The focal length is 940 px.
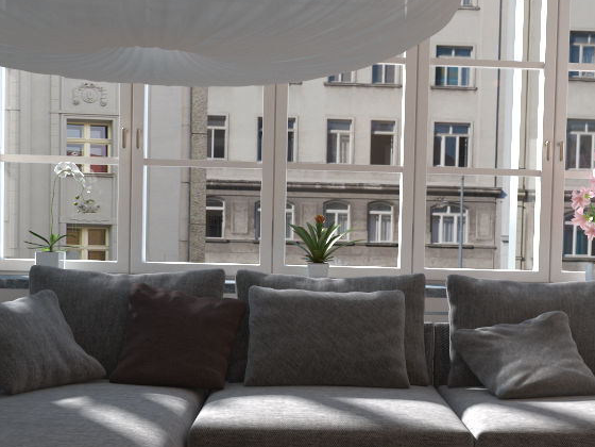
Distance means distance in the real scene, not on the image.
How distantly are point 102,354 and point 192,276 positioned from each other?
1.64 ft

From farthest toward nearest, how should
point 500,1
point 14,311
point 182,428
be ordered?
1. point 500,1
2. point 14,311
3. point 182,428

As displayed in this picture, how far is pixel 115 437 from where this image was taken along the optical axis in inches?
109

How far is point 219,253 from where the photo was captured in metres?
61.2

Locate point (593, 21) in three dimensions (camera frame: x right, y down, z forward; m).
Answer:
(16.66, -11.32, 52.55)

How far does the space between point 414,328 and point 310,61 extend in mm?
1977

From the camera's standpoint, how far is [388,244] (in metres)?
58.4

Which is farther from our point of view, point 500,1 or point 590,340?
point 500,1

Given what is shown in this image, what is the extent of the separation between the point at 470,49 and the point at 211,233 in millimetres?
20011

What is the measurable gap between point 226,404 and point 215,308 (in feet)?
1.93

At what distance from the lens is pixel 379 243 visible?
192ft

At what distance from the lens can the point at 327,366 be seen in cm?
371

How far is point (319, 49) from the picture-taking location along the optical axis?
2092 millimetres

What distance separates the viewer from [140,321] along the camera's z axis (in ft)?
12.5

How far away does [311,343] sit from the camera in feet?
12.3

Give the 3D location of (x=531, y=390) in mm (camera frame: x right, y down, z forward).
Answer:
(889, 631, 3494)

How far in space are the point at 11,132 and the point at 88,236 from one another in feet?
27.6

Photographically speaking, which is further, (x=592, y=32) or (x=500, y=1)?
(x=500, y=1)

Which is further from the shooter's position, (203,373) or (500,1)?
(500,1)

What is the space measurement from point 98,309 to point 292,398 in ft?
3.20

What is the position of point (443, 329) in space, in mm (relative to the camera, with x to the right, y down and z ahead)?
(638, 462, 4053)

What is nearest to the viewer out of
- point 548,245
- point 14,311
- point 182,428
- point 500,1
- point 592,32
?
point 182,428

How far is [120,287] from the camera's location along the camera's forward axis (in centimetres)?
398
